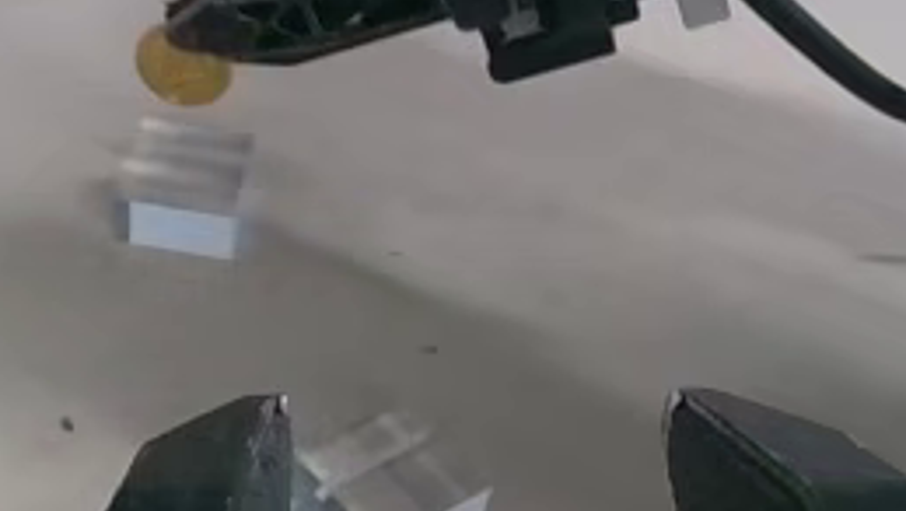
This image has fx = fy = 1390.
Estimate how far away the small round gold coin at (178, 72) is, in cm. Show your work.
Real size ≈ 2.3 cm
Endpoints: (136, 49), (222, 97)
Size in the image = √((222 − 136)² + (97 − 49)²) = 98 px
Depth = focal length × real size / size in the image = 1390 × 2.3 / 98 = 32.6 cm
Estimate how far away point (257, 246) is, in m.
0.34
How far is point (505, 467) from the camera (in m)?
0.29
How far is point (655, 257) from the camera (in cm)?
35.2
